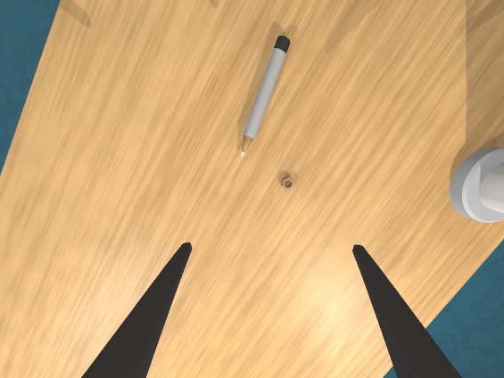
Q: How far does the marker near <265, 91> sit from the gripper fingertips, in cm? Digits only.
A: 16
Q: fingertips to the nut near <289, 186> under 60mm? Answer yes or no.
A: no
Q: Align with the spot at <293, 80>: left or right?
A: right
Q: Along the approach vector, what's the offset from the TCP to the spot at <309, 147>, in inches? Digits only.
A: 6
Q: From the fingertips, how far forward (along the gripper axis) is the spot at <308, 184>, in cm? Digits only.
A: 14
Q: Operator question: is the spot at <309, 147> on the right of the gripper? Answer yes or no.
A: yes
